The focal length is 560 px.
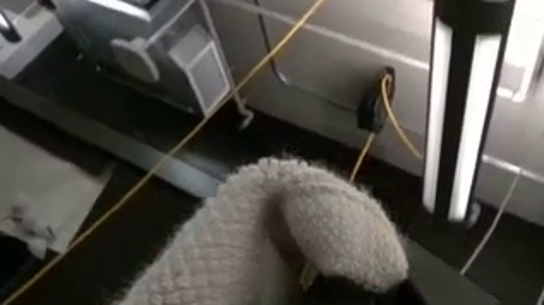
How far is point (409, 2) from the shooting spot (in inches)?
101.35

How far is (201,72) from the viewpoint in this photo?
3569 millimetres

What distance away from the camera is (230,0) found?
3.293m

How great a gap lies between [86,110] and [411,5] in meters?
2.861

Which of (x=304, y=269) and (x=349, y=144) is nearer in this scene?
(x=304, y=269)

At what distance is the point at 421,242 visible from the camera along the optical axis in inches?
131.09

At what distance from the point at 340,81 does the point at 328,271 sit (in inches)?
130.78

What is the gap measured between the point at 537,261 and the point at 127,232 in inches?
104.08

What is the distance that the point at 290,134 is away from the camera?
391.8 centimetres

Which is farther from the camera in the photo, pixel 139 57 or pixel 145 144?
pixel 145 144

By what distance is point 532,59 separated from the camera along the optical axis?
242.9 centimetres

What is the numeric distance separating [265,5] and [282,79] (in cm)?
58.9

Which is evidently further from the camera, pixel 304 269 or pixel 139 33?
pixel 139 33

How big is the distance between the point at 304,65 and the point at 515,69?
4.286 feet

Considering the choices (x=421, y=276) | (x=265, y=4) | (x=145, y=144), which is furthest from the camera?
(x=145, y=144)

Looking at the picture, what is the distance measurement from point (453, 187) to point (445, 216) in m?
0.254

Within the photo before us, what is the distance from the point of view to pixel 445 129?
1.880m

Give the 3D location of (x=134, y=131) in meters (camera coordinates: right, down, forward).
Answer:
(-1.024, -0.157, 4.281)

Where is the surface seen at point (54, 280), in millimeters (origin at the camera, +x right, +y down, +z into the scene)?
(-1395, 827, 3659)

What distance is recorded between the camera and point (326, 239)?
87mm

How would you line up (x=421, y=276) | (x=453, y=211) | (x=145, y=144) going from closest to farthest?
(x=421, y=276), (x=453, y=211), (x=145, y=144)

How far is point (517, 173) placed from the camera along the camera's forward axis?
310.2 cm

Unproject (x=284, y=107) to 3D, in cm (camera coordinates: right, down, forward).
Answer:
(9.1, -31.3, 388.6)
